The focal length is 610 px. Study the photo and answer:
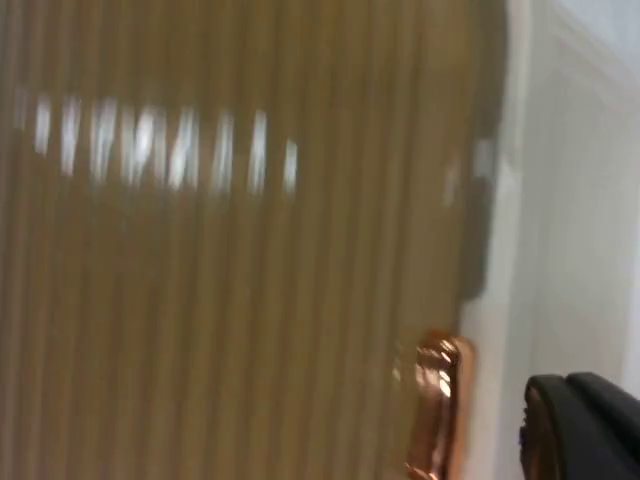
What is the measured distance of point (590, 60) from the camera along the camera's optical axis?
28.1 centimetres

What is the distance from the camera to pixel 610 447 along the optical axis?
11.2 cm

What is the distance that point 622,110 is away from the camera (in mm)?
271

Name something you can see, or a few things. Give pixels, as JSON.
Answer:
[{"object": "lid", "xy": [219, 250]}, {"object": "copper clasp", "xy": [440, 399]}]

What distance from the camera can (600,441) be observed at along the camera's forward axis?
0.11 meters

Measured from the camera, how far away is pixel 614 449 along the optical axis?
11.1cm

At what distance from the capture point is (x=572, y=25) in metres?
0.29

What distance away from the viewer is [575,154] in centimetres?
26.8

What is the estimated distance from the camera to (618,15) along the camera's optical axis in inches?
10.89

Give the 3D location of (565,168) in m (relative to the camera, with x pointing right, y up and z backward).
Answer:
(0.104, 0.036, -0.267)

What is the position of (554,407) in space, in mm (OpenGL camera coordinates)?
(47, -32, -126)

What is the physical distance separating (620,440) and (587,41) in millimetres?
225
